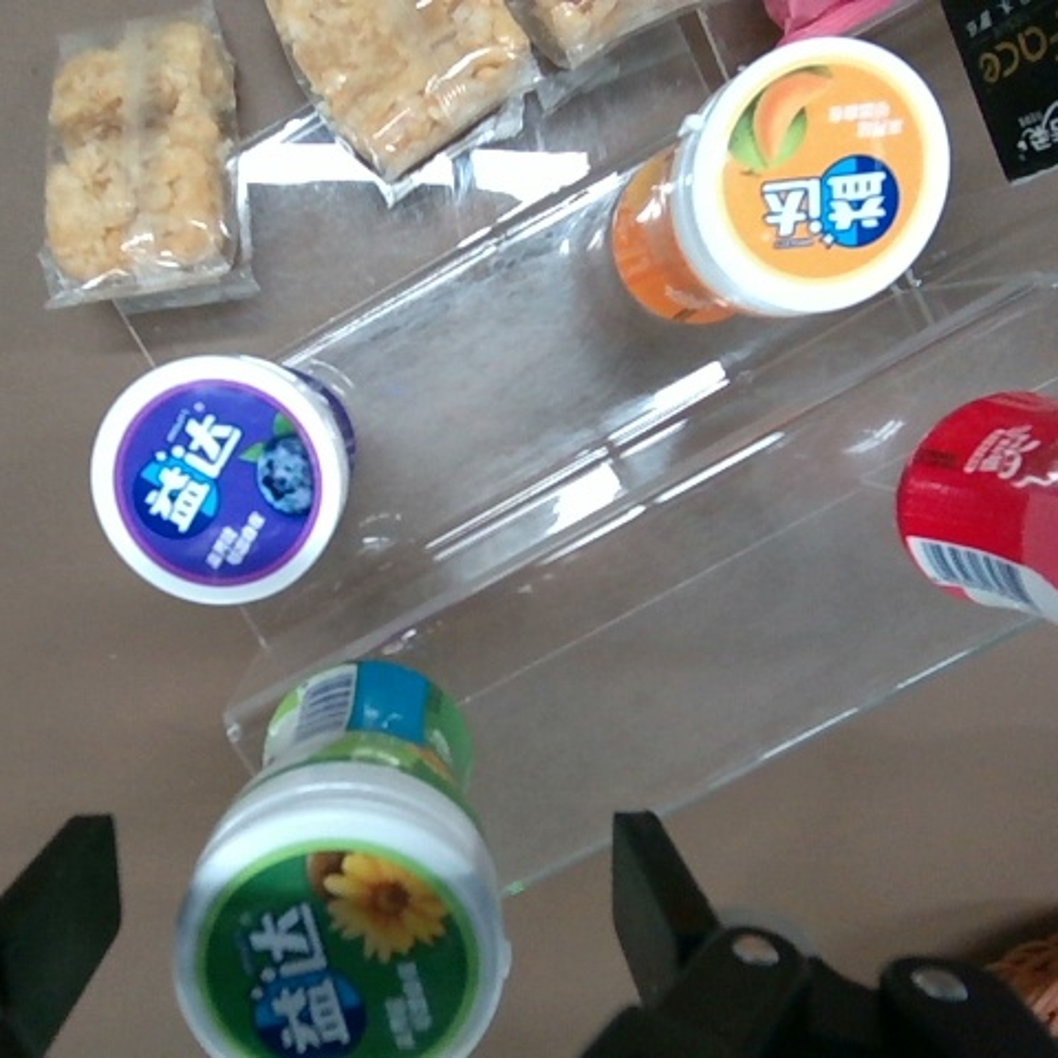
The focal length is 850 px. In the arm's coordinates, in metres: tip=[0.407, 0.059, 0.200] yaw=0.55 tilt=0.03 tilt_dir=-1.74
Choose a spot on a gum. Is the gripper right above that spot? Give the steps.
Gum: pixel (347, 913)
Going straight down, the gripper lands at: (373, 822)
Gap right in the image: about -0.003 m
Gap up in the image: about -0.004 m
Image right, in the arm's axes = (cos(yaw), sin(yaw)) = (cos(0.55), sin(0.55)) = (0.853, 0.523)
Image up, in the arm's axes = (-sin(yaw), cos(yaw)) = (-0.523, 0.853)
Move = gap right * image right + gap up * image up = -0.003 * (0.853, 0.523) + (-0.004) * (-0.523, 0.853) = (0.000, -0.005) m
New position = tip + move = (0.407, 0.059) + (0.000, -0.005) = (0.407, 0.054) m
Distance to move = sqrt(0.000^2 + (-0.005)^2) = 0.005 m
Lined up (within 0.02 m)? 0.005 < 0.02, so yes
